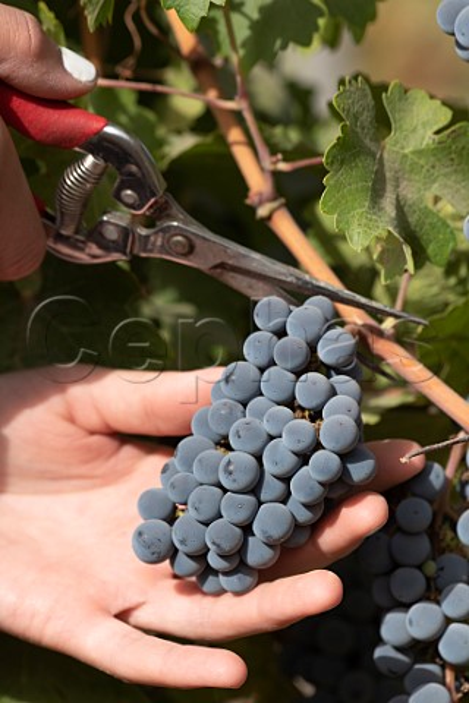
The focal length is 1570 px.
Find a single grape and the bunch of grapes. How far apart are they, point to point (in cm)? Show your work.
Single grape: pixel (153, 541), depth ≈ 52.3 cm
Bunch of grapes: pixel (261, 451), depth ≈ 51.1 cm
Gap in the image plane ≈ 4.7 cm
Depth gap = 52.3 - 51.1 = 1.2 cm
Distance = √(gap in the image plane² + depth gap²) = √(4.7² + 1.2²) = 4.9 cm
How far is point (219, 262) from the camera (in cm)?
55.2
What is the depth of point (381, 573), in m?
0.550
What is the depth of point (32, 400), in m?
0.611
